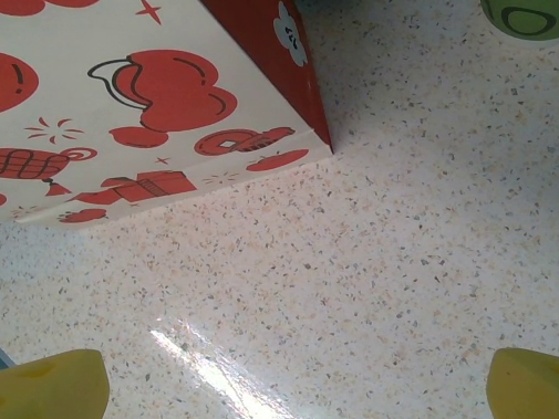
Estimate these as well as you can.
Q: Is pixel (353, 331) further away from the camera than pixel (142, 9)? Return a boolean.
A: True
Q: From where this photo was taken, how far away is pixel (21, 53)? Round it.
A: 13cm
Q: What's the camera's distance to the table near (225, 381)? Round it.
A: 28cm
